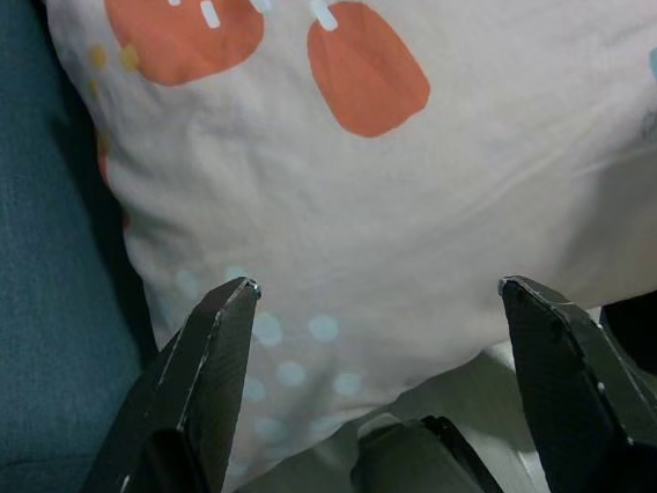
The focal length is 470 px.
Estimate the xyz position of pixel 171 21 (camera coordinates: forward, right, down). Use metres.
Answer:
(0.198, -0.065, -0.094)

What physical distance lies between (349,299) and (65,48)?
170mm

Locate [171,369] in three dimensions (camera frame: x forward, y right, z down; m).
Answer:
(0.077, -0.025, 0.020)

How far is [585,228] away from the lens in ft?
0.641

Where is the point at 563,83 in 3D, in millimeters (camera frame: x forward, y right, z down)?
(182, 93, -64)

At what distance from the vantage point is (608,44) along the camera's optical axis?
185mm

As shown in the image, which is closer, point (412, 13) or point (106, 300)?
point (412, 13)

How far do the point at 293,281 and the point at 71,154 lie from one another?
0.191m

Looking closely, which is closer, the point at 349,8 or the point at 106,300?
the point at 349,8

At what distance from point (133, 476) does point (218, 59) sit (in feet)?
0.549

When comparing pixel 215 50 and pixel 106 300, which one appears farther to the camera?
pixel 106 300

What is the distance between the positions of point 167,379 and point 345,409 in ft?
0.489

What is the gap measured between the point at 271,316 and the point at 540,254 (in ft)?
0.377

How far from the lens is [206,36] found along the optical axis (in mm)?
196

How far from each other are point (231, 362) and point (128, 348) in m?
0.187

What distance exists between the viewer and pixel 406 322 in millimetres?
193

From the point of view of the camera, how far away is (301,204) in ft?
0.606

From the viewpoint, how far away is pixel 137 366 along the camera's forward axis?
9.99 inches

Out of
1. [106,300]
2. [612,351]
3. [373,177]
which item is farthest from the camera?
[106,300]

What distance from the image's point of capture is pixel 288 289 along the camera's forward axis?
7.44 inches

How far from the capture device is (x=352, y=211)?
0.183m

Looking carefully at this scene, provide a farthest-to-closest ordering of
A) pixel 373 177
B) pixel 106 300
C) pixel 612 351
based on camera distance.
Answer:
pixel 106 300, pixel 373 177, pixel 612 351

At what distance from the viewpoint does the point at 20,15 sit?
30.7 centimetres
